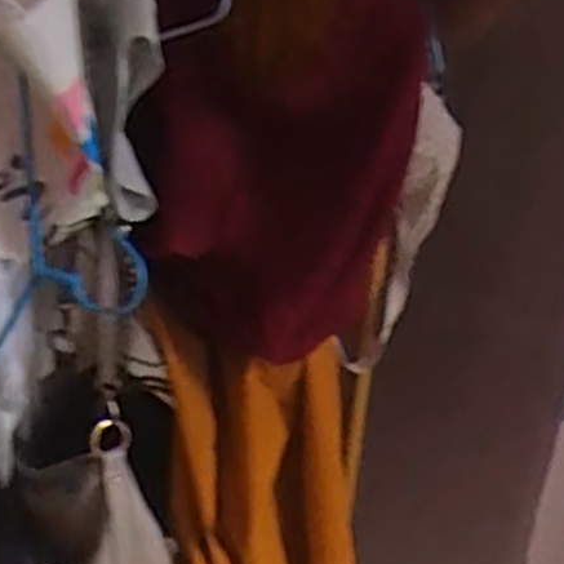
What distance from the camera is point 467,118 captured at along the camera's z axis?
1.015 meters

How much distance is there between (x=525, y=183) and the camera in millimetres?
1049

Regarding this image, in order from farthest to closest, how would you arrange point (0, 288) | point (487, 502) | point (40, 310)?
point (487, 502)
point (40, 310)
point (0, 288)

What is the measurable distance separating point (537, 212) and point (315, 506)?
0.407m

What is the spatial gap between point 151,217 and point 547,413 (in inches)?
20.29

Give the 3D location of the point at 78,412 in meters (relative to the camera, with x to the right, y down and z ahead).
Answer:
(-0.206, 0.132, 0.966)

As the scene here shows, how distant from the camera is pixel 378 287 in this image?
1.068 metres

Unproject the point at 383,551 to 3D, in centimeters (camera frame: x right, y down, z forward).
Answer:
(12.1, 32.0, 114.3)

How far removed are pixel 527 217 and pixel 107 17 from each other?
529 mm

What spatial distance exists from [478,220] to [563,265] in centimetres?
10.7

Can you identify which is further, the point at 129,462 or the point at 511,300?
the point at 511,300

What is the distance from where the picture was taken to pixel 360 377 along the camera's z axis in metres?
1.076

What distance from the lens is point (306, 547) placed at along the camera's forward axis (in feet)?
3.467

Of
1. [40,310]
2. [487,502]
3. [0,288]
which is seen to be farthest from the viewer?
[487,502]

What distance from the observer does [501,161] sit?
3.431 feet

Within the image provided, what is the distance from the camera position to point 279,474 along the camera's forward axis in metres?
1.015

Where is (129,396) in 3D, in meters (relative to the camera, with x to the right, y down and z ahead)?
(-0.147, 0.111, 0.921)

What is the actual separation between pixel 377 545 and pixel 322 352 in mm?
294

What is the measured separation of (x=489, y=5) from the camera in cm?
92.7

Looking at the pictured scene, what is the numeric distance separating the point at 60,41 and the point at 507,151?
1.730ft

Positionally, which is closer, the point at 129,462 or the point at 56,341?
the point at 129,462

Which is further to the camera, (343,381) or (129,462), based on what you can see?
(343,381)

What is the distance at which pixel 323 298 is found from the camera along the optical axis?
0.859 meters
